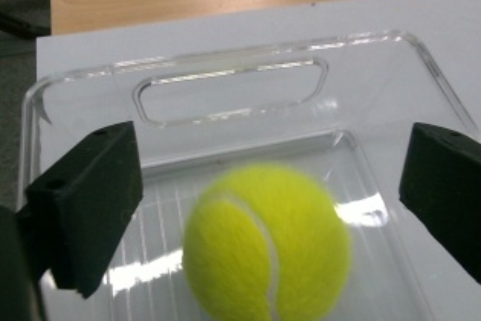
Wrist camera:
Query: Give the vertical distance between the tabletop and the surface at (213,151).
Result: 0mm.
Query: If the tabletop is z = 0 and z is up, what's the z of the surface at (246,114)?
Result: 28mm.
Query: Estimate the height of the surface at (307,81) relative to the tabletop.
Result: 31mm.
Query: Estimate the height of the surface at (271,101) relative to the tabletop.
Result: 29mm.
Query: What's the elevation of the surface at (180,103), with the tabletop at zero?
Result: 31mm.
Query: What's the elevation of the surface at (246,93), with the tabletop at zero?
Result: 27mm.
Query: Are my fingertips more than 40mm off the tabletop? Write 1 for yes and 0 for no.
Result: 1.
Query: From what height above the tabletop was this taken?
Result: 172mm.
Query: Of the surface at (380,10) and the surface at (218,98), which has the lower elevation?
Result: The surface at (380,10).
